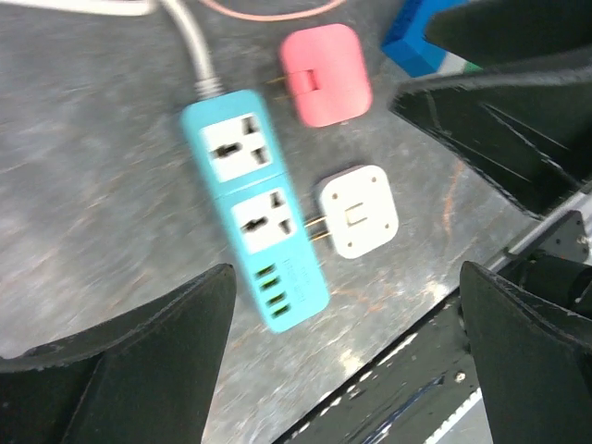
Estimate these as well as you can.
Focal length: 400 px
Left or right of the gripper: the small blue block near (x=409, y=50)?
right
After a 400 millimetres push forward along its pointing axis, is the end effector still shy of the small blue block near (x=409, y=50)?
No.
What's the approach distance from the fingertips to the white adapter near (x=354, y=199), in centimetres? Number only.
12.7
